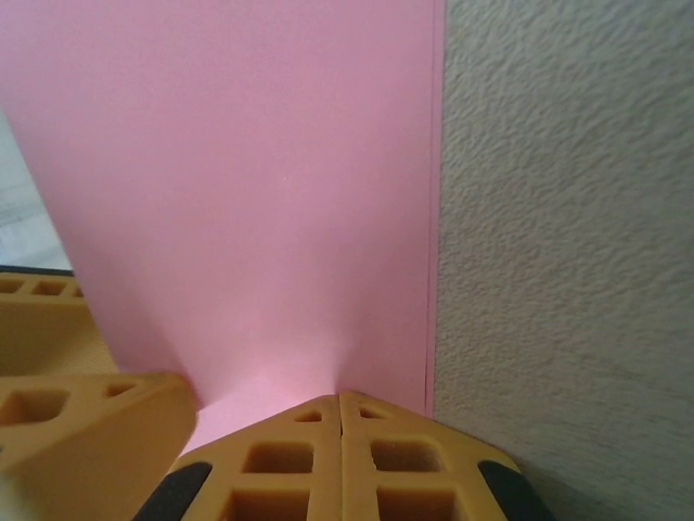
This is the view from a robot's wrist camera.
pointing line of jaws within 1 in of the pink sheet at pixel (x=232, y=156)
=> no
